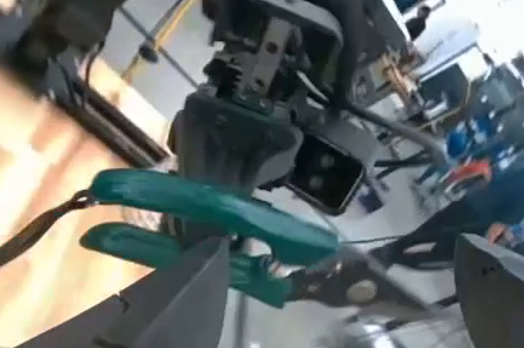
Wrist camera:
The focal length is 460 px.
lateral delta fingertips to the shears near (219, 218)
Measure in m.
left by 0.042 m
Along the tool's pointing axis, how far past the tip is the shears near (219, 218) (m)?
0.064 m
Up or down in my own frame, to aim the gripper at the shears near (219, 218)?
down
